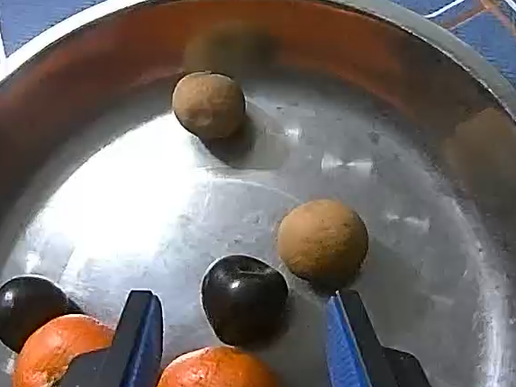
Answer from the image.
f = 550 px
<question>Trading the positions of the dark plum and the brown round fruit @ 323,240, which of them, the dark plum or the brown round fruit @ 323,240, moves to the left?</question>
<answer>The brown round fruit.</answer>
<question>Suppose the picture is reflected across a vertical line. Would the brown round fruit @ 323,240 then sit to the left or right of the dark plum?</question>
<answer>Left.</answer>
